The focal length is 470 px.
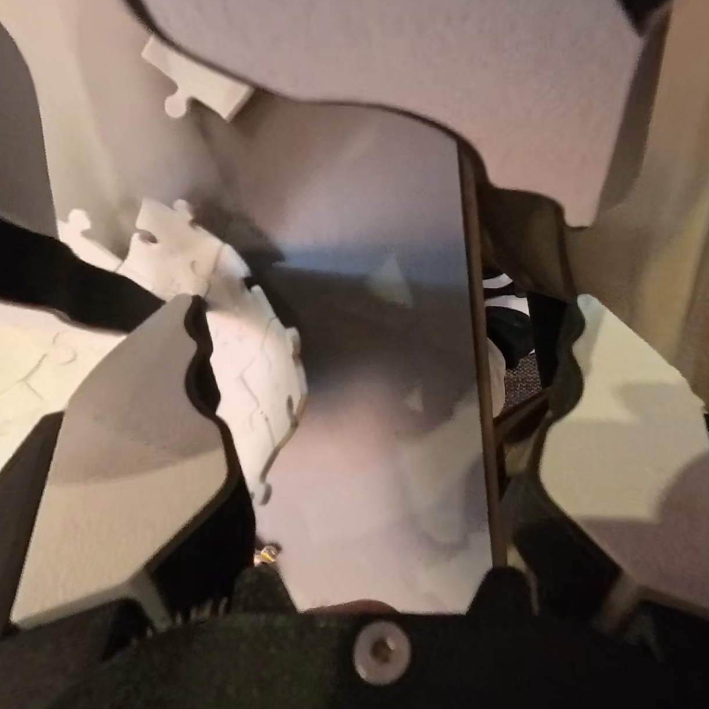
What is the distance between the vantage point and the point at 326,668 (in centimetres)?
5.0

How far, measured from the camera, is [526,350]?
0.652m

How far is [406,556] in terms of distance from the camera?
158 mm

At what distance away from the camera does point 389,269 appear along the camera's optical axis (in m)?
0.121

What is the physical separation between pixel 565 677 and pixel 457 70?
0.193 ft

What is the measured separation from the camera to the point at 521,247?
176mm

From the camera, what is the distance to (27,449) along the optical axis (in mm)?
82

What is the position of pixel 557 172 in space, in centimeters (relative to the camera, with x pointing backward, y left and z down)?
(-5.6, -2.6, -2.3)

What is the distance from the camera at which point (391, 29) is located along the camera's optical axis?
34mm

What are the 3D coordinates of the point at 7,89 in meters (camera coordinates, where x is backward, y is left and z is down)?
(-0.097, 0.069, -0.054)

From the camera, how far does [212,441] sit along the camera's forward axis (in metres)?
0.081

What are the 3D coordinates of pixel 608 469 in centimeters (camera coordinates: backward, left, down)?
(-7.2, -4.0, 1.8)

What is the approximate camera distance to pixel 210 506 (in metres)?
0.071
